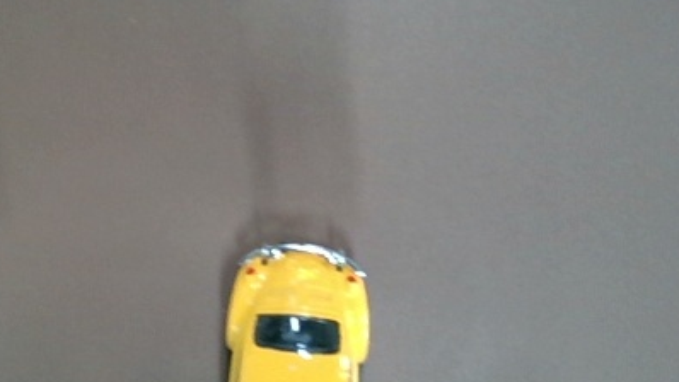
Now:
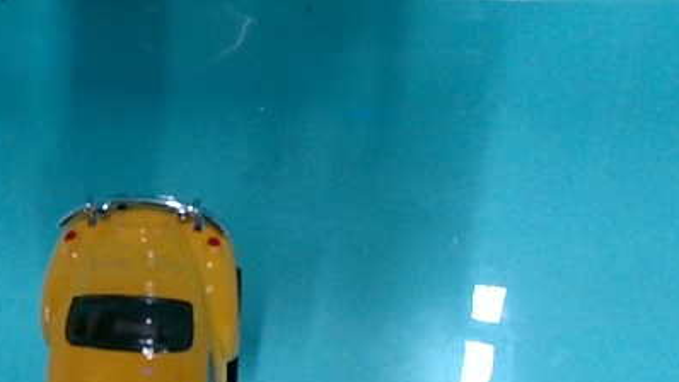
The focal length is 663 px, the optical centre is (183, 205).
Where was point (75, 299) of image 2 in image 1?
moved
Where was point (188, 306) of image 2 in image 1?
moved
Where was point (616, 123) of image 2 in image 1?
out of view
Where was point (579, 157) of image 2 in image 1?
out of view
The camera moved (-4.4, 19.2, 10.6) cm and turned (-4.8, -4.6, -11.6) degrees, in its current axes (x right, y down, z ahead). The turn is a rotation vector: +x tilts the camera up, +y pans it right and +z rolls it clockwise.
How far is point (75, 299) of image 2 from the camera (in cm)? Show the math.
Match in image 1: it moved, so can't triangulate
Depth by eye ≈ 14.2 cm
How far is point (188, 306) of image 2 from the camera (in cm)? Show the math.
Match in image 1: it moved, so can't triangulate
Depth by eye ≈ 13.9 cm
